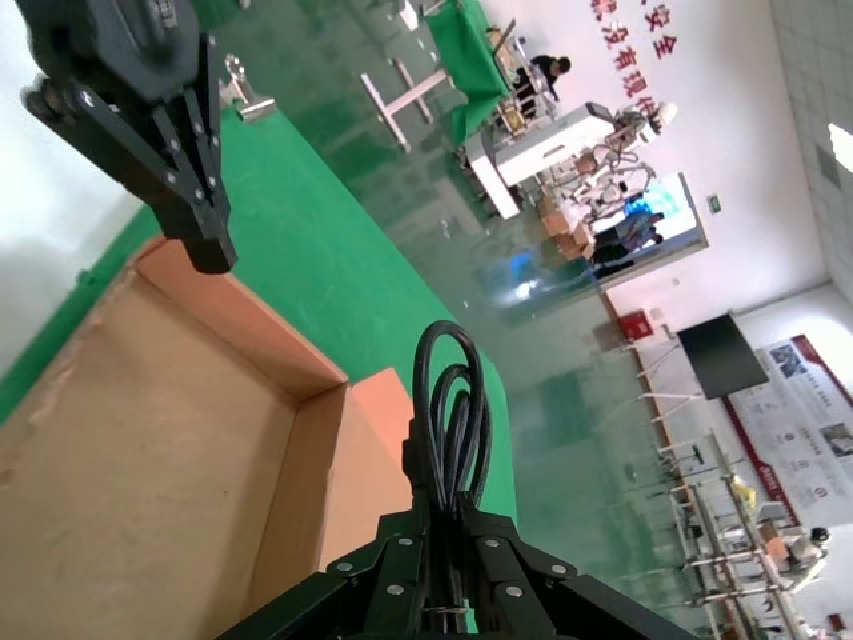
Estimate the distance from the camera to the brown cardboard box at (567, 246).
The brown cardboard box at (567, 246) sits about 625.0 cm away.
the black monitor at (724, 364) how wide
About 58.8 cm, judging by the image.
